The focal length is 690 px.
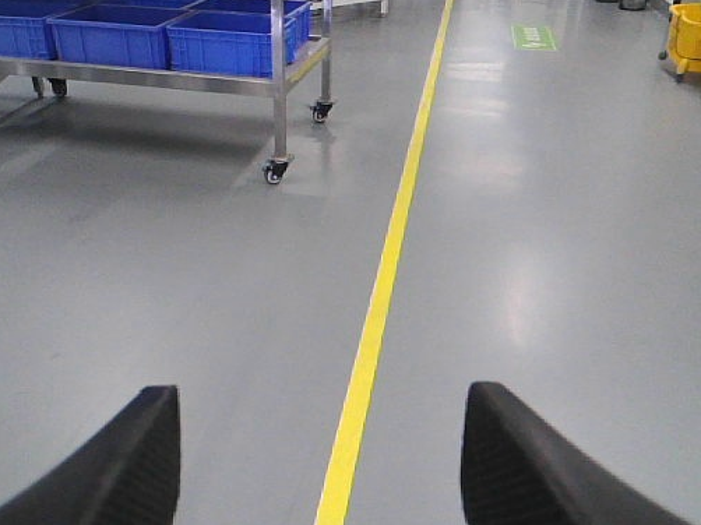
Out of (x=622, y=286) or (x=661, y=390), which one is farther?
(x=622, y=286)

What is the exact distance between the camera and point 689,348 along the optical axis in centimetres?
186.0

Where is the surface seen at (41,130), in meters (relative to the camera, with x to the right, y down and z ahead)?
(-1.401, -0.599, 3.088)

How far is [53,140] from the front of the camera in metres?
2.993

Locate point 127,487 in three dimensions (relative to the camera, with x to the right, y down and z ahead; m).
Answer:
(-0.028, 0.029, 0.087)

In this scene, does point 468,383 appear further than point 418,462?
Yes

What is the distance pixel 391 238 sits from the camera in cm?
232.4

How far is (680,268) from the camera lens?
2212mm

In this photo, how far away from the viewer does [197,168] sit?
277.4cm

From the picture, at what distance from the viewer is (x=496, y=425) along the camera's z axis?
0.103 meters

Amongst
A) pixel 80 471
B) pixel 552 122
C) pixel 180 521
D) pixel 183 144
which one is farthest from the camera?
pixel 552 122

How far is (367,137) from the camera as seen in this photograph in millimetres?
3113

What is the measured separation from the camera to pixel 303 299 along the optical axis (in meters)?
1.980

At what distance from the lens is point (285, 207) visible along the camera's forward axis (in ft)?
8.167

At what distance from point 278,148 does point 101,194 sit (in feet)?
2.252

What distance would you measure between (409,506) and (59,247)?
1.432 m

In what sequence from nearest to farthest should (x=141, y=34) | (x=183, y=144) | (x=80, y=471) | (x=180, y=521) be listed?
(x=80, y=471) → (x=180, y=521) → (x=141, y=34) → (x=183, y=144)

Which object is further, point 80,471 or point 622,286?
point 622,286

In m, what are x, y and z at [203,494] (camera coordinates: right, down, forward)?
(-0.294, 0.464, 1.370)

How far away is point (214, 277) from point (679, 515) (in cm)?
133.3

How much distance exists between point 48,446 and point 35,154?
1.757m

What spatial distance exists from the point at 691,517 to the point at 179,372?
1151 millimetres

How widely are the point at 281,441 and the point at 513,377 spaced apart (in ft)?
1.982
